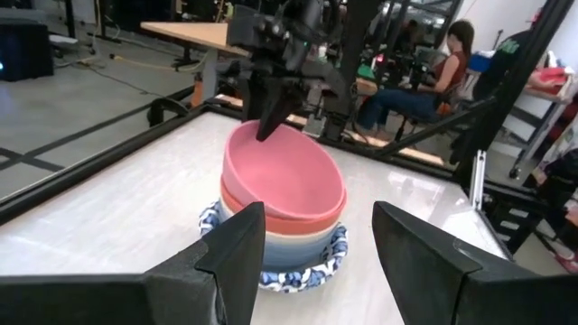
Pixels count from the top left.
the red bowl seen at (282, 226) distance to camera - 28.9 centimetres
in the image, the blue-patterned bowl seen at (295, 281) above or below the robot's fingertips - below
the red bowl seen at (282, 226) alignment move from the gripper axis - left 2.0 centimetres, then down 10.0 centimetres
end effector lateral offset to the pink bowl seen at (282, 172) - left 2.4 centimetres
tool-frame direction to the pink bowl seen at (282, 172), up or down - down
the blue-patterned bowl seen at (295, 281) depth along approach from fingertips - 14.6 centimetres
